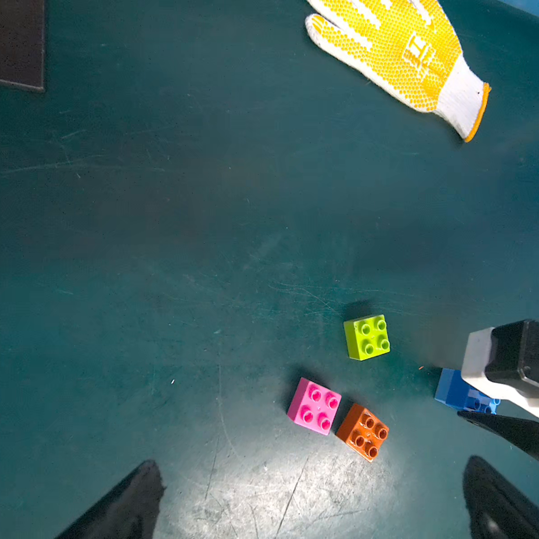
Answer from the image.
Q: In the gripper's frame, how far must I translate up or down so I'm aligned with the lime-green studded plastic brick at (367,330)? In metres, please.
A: 0.065 m down
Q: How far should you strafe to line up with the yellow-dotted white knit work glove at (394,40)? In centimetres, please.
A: 7.8 cm right
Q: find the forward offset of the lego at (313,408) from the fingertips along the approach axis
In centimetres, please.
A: Around 10.3 cm
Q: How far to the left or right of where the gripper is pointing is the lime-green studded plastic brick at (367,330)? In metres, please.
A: 0.045 m right
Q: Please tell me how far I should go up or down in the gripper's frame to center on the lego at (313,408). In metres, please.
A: 0.102 m down
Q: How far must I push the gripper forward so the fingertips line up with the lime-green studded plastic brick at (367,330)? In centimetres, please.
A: Around 14.8 cm
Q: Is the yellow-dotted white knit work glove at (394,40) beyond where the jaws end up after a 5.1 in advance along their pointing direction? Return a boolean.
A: True
